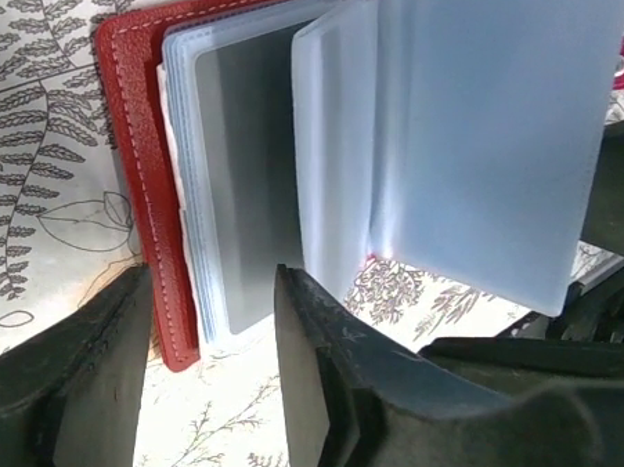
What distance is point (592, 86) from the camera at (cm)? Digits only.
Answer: 15.2
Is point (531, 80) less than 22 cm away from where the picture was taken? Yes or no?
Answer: yes
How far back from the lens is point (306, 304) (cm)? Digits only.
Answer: 11.4
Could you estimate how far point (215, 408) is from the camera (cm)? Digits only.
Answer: 20.6
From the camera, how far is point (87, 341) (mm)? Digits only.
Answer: 89
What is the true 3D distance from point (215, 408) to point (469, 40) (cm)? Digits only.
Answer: 14.2
